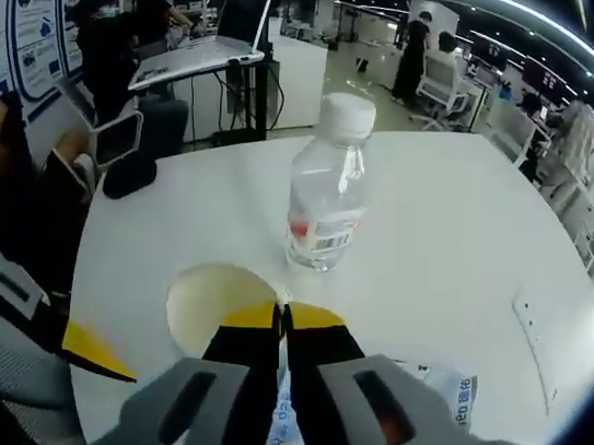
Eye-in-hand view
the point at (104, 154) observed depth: 76.1 cm.
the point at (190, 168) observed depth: 32.5 cm.
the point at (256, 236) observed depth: 26.0 cm.
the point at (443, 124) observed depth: 214.9 cm.
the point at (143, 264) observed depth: 21.5 cm.
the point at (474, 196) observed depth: 36.8 cm.
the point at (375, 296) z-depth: 22.6 cm.
